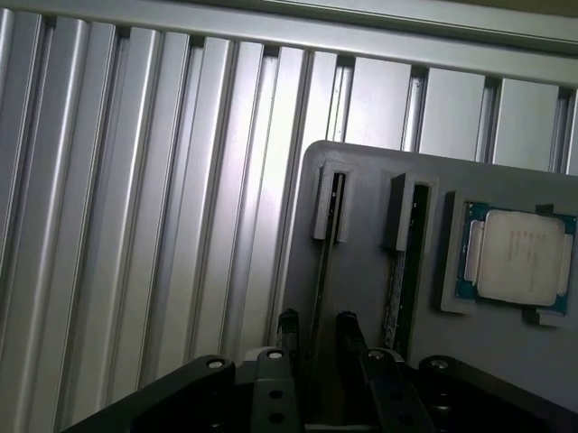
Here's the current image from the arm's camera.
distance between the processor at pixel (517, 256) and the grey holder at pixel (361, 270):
7.1 cm
